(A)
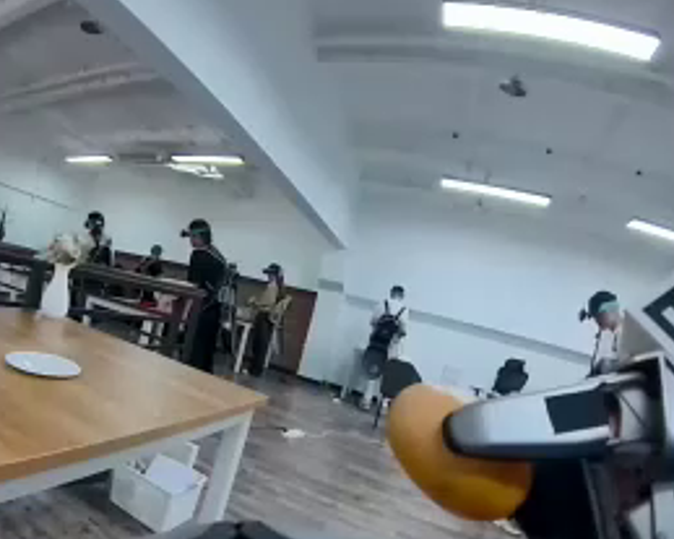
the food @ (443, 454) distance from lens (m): 0.2
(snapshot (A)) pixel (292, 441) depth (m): 3.0
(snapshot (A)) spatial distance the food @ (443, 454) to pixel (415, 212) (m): 5.8
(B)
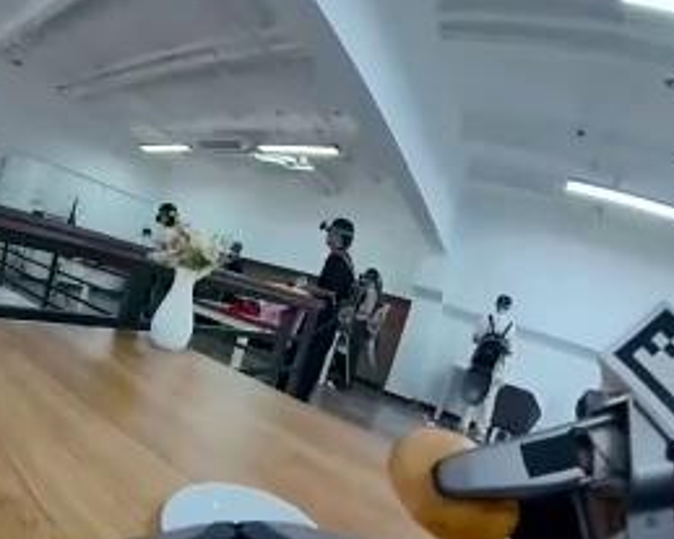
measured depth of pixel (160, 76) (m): 4.6
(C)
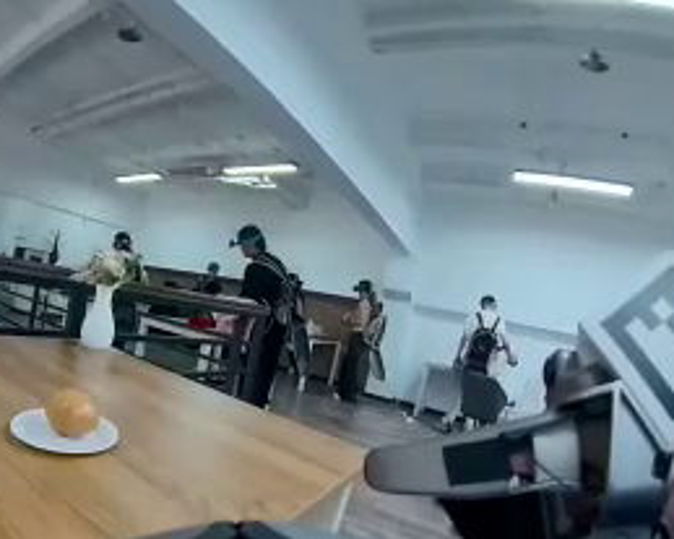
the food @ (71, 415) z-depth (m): 0.4
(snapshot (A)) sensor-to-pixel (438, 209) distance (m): 5.8
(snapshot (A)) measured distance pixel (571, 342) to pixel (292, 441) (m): 4.1
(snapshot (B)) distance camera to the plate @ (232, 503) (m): 0.3
